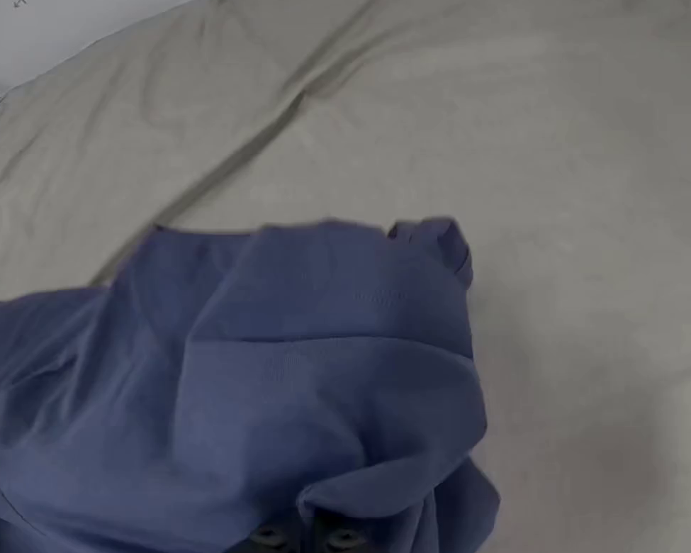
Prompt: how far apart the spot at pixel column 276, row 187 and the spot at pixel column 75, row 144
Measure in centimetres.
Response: About 30.1 cm.

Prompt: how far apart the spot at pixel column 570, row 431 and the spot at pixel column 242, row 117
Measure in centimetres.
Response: About 29.9 cm.

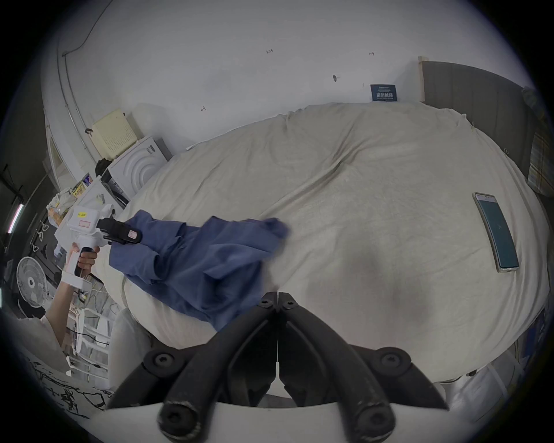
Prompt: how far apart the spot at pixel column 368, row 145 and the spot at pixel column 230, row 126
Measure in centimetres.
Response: About 110.8 cm.

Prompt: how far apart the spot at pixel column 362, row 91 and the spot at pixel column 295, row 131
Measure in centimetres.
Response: About 69.3 cm.

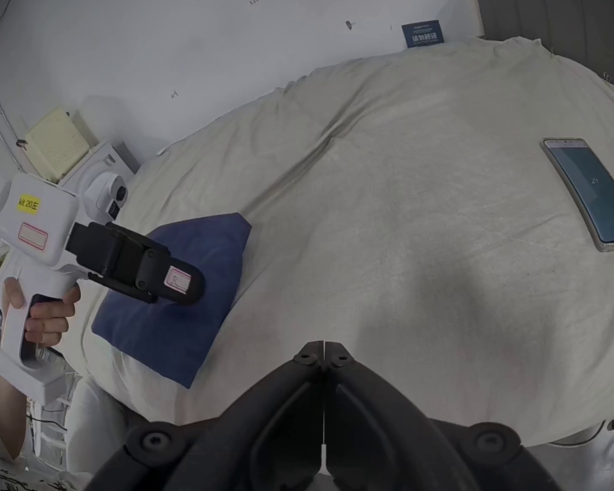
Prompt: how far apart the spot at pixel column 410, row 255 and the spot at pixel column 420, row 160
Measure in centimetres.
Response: About 13.4 cm.

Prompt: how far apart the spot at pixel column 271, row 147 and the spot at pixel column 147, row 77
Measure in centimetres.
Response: About 125.3 cm.

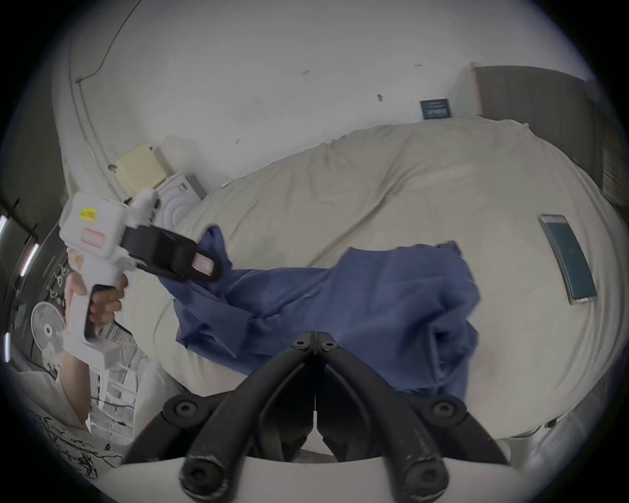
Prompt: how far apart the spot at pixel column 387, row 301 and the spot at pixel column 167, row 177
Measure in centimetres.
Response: About 198.2 cm.

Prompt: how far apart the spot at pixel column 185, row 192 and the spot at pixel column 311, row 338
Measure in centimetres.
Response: About 171.1 cm.

